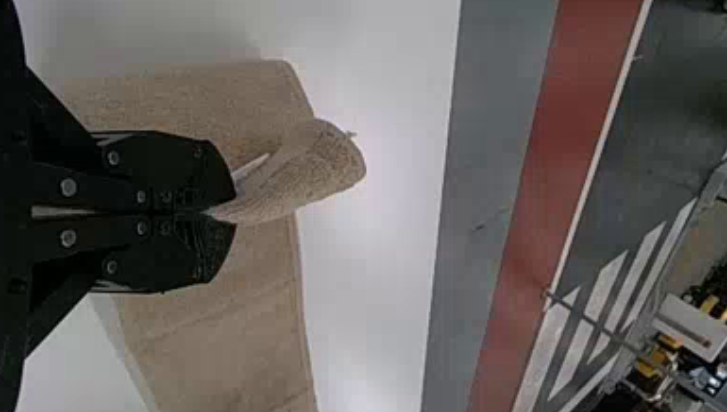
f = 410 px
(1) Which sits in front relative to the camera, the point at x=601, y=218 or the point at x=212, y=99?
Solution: the point at x=212, y=99
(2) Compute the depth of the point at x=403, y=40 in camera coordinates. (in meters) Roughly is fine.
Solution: 0.4 metres
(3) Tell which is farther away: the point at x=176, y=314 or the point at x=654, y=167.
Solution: the point at x=654, y=167
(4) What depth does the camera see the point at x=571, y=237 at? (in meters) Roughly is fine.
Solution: 3.2 metres
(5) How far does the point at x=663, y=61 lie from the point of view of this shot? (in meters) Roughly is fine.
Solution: 2.8 metres
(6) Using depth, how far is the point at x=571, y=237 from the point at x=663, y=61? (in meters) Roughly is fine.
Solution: 1.4 metres
